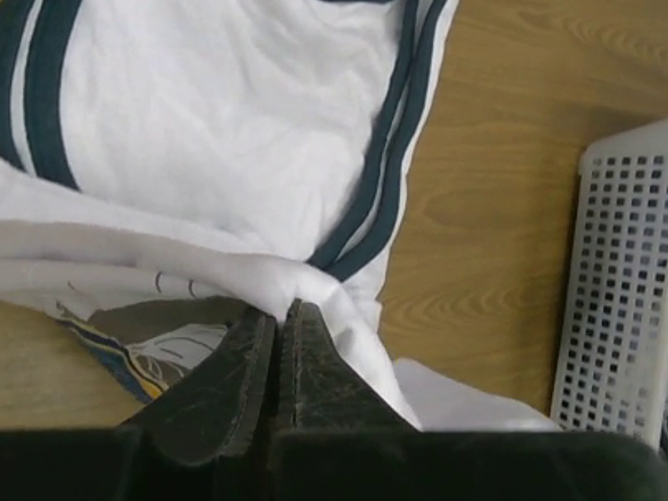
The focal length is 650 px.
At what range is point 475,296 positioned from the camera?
475 millimetres

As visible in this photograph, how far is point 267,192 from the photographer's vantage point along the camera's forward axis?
0.35m

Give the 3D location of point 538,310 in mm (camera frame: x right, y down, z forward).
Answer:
(165, 48, 531)

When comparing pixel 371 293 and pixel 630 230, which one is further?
pixel 630 230

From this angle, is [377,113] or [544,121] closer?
[377,113]

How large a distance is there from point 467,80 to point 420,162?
0.07 meters

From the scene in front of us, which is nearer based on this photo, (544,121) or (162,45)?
(162,45)

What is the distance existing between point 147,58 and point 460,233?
24.9 cm

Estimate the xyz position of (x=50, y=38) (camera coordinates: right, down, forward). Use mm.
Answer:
(-119, -89, 264)

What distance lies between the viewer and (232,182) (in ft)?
1.09

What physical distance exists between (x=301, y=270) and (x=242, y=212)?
0.652ft

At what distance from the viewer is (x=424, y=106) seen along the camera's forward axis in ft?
1.33

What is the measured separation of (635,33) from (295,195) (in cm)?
40.2

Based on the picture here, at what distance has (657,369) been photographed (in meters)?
0.46

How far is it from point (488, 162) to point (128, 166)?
0.27m

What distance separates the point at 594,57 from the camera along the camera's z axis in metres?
0.54

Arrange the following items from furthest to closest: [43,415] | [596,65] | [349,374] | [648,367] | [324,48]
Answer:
[596,65], [648,367], [324,48], [43,415], [349,374]

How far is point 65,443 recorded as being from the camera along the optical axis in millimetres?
33

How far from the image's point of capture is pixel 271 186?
349 millimetres

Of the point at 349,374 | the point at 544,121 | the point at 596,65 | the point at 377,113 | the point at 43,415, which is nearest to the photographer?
the point at 349,374

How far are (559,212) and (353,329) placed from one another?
16.46 inches

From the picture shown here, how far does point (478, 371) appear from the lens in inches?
19.24

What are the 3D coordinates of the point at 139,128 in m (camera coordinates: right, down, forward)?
(-0.090, -0.057, 0.297)
